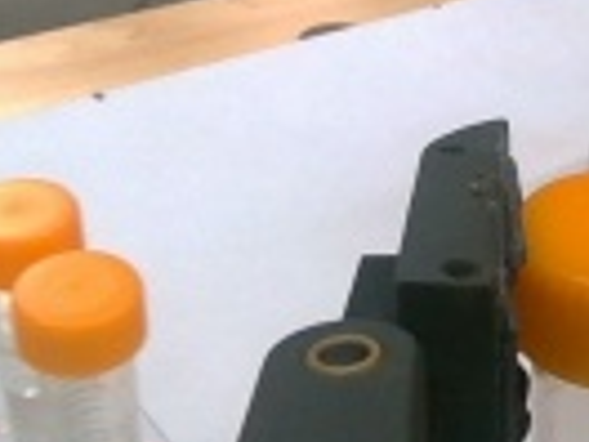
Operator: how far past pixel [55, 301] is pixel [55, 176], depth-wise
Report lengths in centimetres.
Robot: My estimate is 23.4 centimeters.
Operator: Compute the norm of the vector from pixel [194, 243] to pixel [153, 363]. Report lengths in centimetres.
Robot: About 6.1 centimeters apart.
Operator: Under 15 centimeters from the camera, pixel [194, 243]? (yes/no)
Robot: no
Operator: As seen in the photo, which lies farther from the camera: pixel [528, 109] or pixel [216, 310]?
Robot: It would be pixel [528, 109].
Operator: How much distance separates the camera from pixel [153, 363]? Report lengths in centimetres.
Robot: Roughly 32.7 centimeters.
